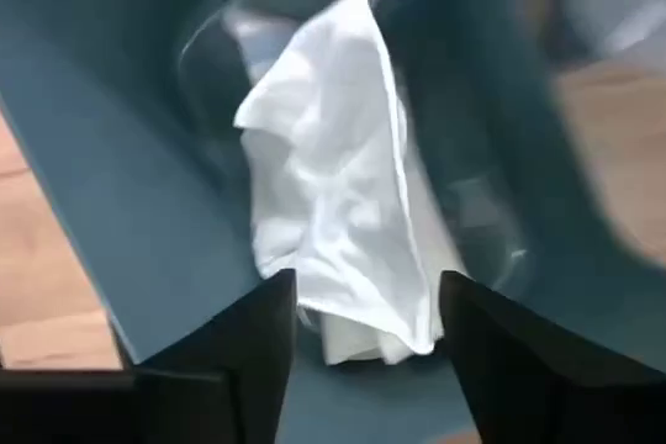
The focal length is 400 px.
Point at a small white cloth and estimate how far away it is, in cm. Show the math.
Location: (334, 185)
Opposite edges: (283, 50), (394, 362)
Size in pixels = √((394 − 283)² + (362 − 50)²) = 331 px
True size ≈ 16.7 cm
Distance from the camera = focal length × true size ÷ size in pixels = 400 × 16.7 ÷ 331 = 20.2 cm
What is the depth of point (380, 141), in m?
0.173
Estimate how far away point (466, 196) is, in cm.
23.9
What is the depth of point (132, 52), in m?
0.214
